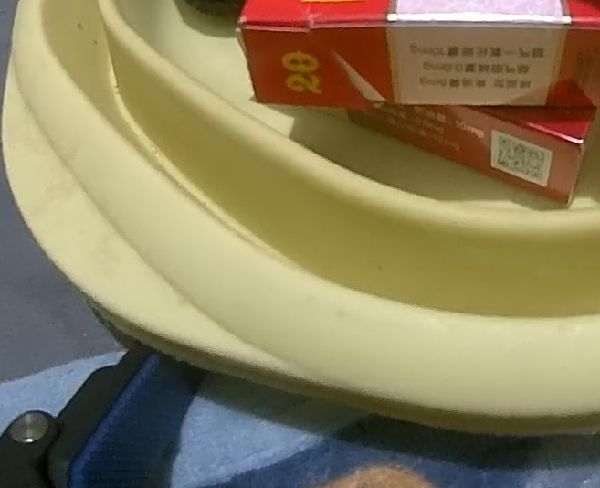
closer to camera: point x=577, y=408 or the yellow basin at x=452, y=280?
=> Point x=577, y=408.
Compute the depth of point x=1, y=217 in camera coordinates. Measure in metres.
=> Approximately 0.142 m.
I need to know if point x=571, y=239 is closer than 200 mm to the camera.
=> Yes.
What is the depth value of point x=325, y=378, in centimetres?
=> Approximately 7.1 cm.
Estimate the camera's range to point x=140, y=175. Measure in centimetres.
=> Approximately 8.6 cm.
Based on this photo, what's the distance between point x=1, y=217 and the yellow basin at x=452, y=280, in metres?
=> Approximately 0.122 m.
